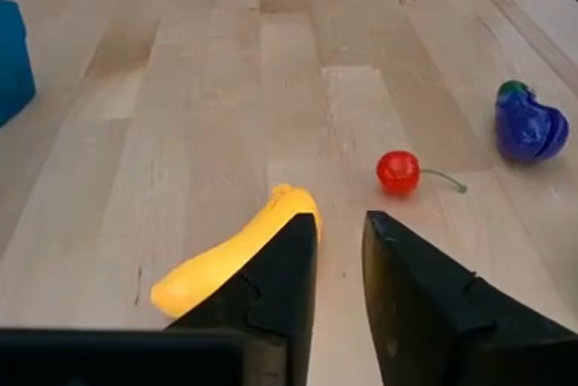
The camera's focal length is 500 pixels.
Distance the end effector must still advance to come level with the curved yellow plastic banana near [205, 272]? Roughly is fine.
about 9 centimeters

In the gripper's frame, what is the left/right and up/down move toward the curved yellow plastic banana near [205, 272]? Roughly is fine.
left by 5 centimeters, down by 7 centimeters

